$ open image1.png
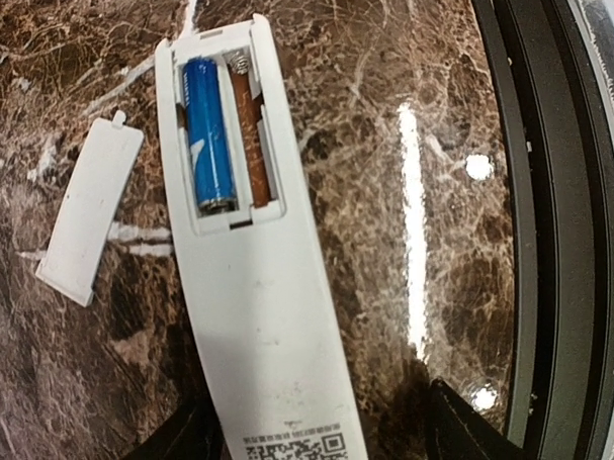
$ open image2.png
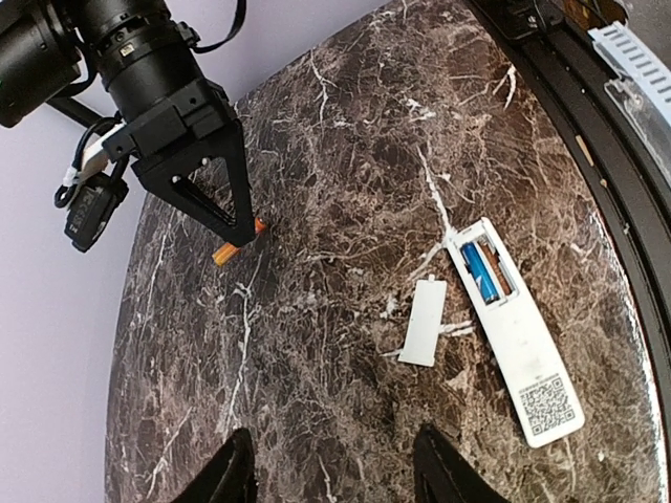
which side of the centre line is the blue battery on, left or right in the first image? left
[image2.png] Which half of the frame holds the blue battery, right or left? right
